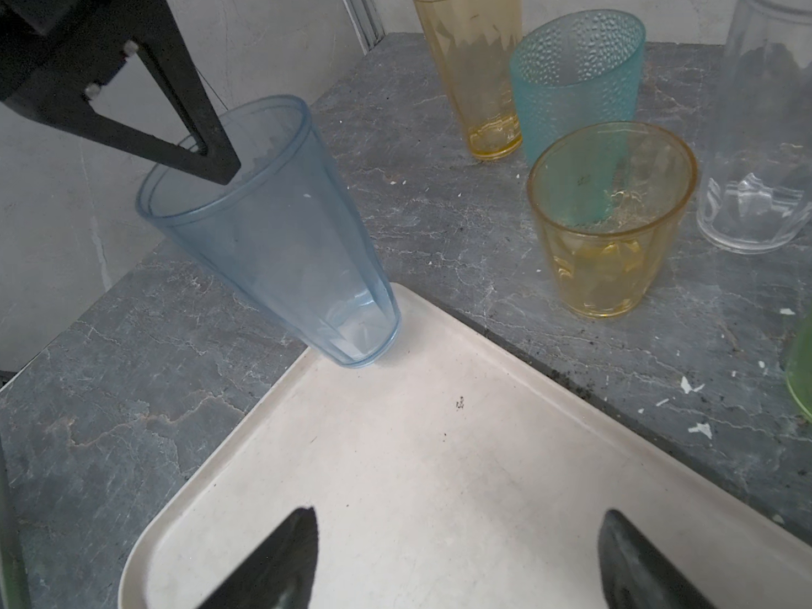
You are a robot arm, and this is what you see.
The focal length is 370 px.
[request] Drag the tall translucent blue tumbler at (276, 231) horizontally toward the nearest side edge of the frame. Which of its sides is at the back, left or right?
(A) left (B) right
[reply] (B)
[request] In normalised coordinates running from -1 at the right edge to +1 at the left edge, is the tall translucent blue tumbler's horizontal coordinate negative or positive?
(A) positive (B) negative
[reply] (A)
